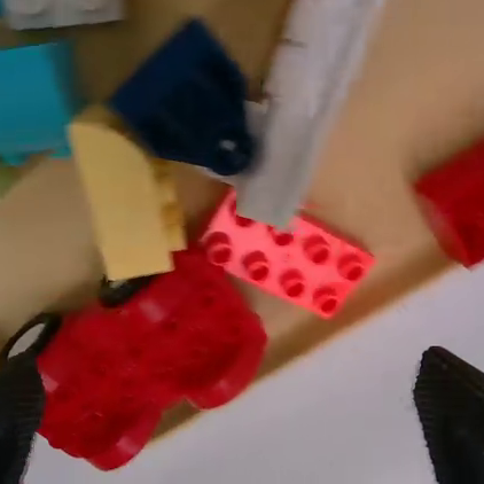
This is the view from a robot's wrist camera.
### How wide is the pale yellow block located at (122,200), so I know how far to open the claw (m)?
0.025 m.

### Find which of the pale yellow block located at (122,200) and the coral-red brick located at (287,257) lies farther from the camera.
The coral-red brick.

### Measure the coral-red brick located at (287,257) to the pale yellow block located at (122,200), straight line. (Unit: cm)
6.8 cm.

